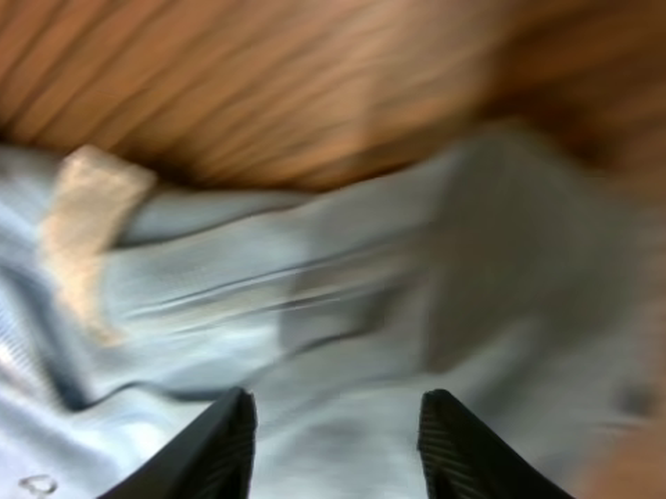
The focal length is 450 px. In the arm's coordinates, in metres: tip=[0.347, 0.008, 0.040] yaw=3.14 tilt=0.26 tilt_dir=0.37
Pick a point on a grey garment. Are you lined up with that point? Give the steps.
Grey garment: pixel (446, 276)
Spot straight below the gripper: (366, 314)
Gap right in the picture ≈ 0.020 m
Gap up in the picture ≈ 0.012 m
Picture right, in the arm's axes = (cos(yaw), sin(yaw)) = (cos(3.14), sin(3.14)) = (-1.000, 0.002)
Picture up, in the arm's axes = (-sin(yaw), cos(yaw)) = (-0.002, -1.000)
Move = gap right × picture right + gap up × picture up = 0.020 × (-1.000, 0.002) + 0.012 × (-0.002, -1.000) = (-0.020, -0.012) m
Target = tip + move = (0.347, 0.008) + (-0.020, -0.012) = (0.327, -0.004) m
Distance to move = √((-0.020)² + (-0.012)²) = 0.023 m
Lined up (within 0.02 m)? 0.023 ≥ 0.02, so no
